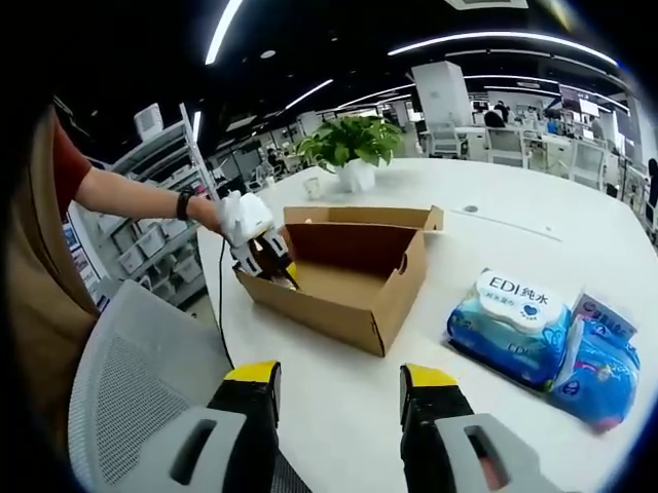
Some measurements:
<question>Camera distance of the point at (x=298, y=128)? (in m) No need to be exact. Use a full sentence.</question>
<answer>The picture puts the point at (x=298, y=128) at a depth of 5.3 m.</answer>
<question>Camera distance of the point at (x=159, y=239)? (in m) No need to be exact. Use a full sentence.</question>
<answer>The picture puts the point at (x=159, y=239) at a depth of 1.7 m.</answer>
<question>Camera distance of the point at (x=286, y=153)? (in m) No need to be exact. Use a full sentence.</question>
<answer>The picture puts the point at (x=286, y=153) at a depth of 5.2 m.</answer>
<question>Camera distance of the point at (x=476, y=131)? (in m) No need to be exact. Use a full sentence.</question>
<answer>The picture puts the point at (x=476, y=131) at a depth of 2.1 m.</answer>
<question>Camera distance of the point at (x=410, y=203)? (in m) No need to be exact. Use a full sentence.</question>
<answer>The picture puts the point at (x=410, y=203) at a depth of 0.6 m.</answer>
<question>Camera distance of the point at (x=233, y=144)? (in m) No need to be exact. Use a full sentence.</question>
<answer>The picture puts the point at (x=233, y=144) at a depth of 4.8 m.</answer>
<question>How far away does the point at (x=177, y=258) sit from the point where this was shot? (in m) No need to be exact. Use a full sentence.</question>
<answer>The distance from the camera to the point at (x=177, y=258) is 2.2 m.</answer>
